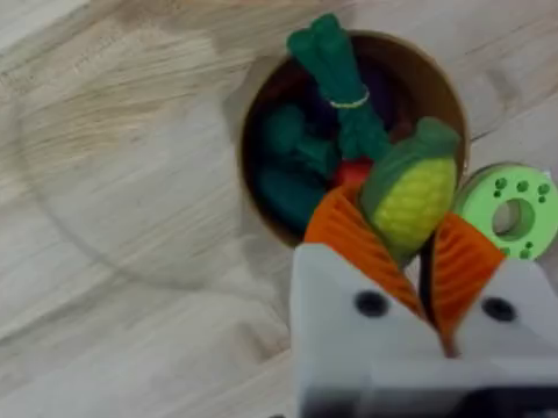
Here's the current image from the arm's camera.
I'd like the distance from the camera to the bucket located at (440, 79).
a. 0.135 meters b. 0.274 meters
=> b
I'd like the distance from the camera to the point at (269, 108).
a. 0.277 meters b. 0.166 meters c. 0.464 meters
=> a
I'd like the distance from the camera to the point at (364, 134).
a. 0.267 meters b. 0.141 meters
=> a
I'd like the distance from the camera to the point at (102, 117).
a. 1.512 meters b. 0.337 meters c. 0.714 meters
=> b
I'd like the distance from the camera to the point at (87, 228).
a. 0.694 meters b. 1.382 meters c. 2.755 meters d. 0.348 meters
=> d
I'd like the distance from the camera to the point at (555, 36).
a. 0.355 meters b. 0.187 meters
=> a
